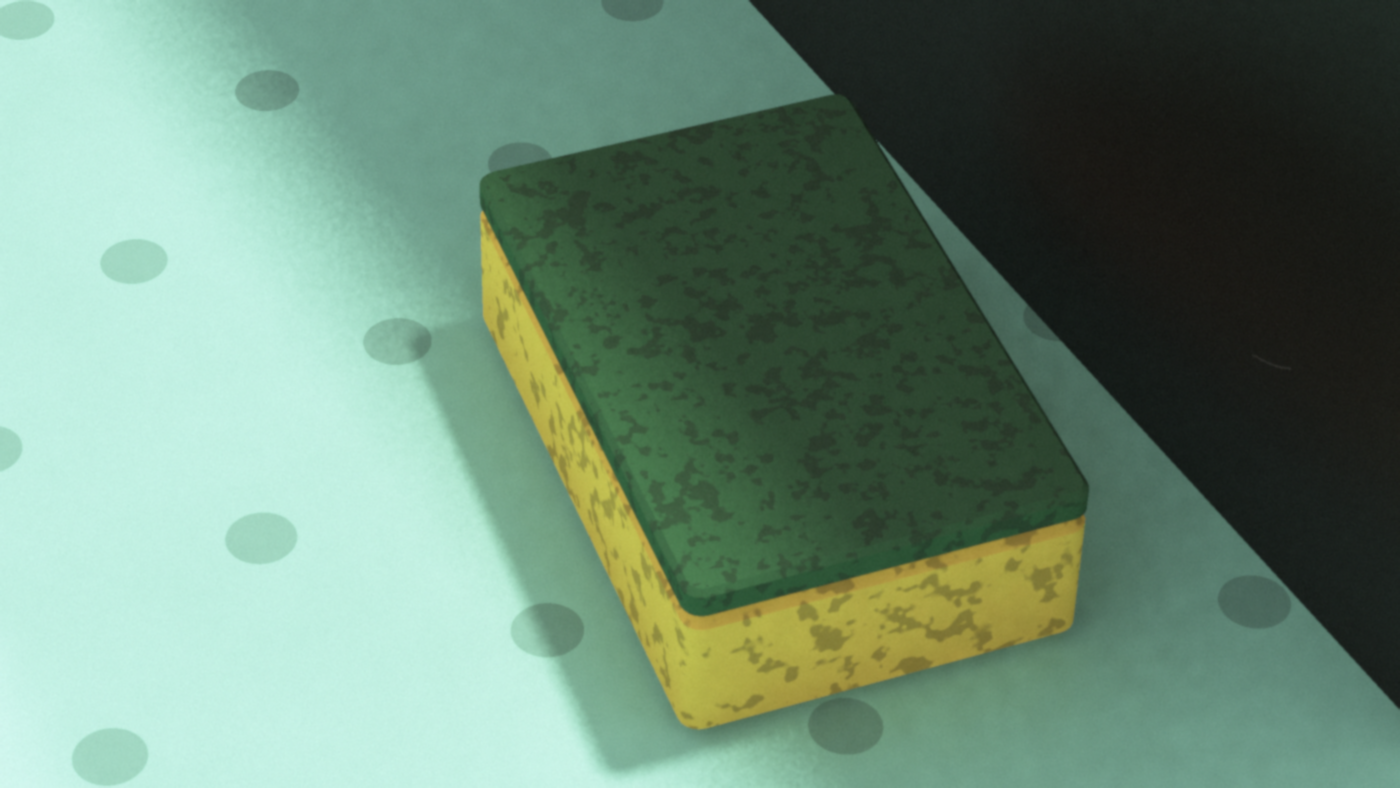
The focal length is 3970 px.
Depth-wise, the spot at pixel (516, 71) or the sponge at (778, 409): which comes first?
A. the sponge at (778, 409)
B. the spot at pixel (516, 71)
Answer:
A.
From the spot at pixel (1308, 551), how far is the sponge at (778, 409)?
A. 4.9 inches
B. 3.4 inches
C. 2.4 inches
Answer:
B.
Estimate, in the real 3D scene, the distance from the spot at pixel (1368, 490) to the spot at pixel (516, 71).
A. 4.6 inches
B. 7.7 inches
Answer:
B.
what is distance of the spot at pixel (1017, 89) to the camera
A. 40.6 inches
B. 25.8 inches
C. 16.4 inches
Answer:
B.
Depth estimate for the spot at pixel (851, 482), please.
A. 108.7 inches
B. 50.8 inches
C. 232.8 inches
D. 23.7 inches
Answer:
D.
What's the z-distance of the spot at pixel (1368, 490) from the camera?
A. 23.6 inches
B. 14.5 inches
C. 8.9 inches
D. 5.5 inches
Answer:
A.
